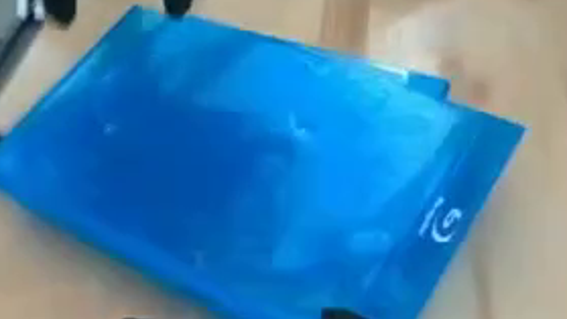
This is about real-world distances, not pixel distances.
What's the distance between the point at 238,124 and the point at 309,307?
About 9.7 cm
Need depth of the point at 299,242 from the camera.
About 23.4 cm
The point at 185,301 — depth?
About 23.8 cm
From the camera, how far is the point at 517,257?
About 26.2 cm
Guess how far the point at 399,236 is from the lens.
About 24.0 cm
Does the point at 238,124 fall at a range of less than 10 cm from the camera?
No
